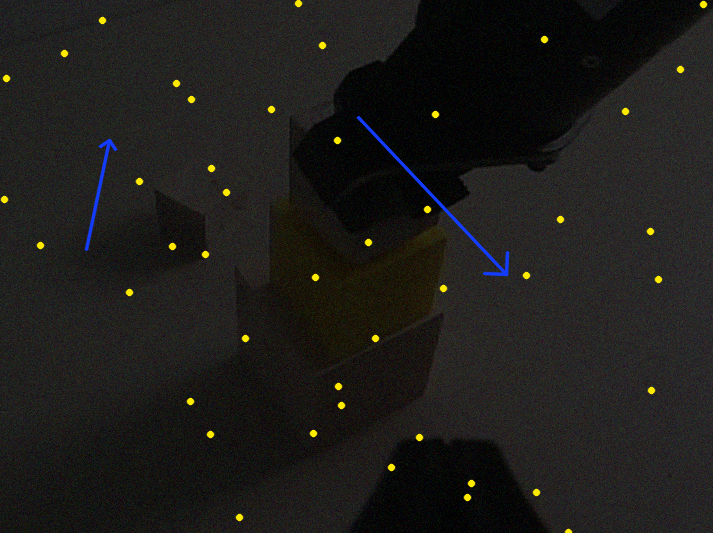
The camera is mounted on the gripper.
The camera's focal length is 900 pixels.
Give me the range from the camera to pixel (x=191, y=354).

about 53.2cm

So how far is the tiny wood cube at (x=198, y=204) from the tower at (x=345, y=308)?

about 18.2cm

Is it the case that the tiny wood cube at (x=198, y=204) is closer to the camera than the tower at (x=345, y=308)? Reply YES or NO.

NO

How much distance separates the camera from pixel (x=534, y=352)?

about 54.6cm

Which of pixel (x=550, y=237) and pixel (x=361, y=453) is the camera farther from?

pixel (x=550, y=237)

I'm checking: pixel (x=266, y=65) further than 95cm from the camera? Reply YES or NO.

NO

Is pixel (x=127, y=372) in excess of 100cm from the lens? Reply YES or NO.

NO

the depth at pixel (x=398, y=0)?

about 78.6cm

